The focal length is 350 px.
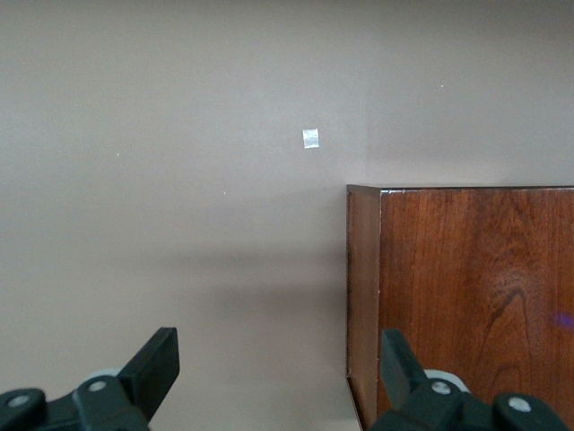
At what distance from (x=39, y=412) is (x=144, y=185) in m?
0.513

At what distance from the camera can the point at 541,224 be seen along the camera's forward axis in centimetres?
37.5

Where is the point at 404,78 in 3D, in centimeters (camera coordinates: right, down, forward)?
(18.4, -22.7, 55.8)

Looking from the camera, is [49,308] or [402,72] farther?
[49,308]

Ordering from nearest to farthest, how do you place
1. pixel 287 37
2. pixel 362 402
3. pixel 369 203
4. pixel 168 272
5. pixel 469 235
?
pixel 469 235 < pixel 369 203 < pixel 362 402 < pixel 287 37 < pixel 168 272

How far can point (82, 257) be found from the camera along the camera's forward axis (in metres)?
0.584

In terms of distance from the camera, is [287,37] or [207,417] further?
[207,417]

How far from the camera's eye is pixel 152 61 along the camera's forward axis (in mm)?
548

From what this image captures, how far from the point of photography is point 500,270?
0.380 metres

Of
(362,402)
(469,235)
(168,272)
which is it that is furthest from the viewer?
(168,272)

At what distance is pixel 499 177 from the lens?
579 millimetres

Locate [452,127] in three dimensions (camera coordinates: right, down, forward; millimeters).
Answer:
(267, -150, 568)

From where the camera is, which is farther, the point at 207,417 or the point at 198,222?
the point at 207,417

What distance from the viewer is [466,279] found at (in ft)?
1.247

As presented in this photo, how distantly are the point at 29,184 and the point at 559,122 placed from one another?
34.72 inches

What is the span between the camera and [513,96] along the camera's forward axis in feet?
1.849

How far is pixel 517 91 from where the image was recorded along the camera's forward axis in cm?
56.2

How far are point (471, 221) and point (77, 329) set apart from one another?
2.087 feet

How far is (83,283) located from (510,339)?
63.4 centimetres

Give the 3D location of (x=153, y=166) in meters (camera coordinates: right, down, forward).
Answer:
(-0.223, -0.087, 0.568)

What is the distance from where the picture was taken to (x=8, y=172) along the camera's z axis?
1.858ft

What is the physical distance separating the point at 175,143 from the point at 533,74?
592mm

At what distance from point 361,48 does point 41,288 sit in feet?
2.187
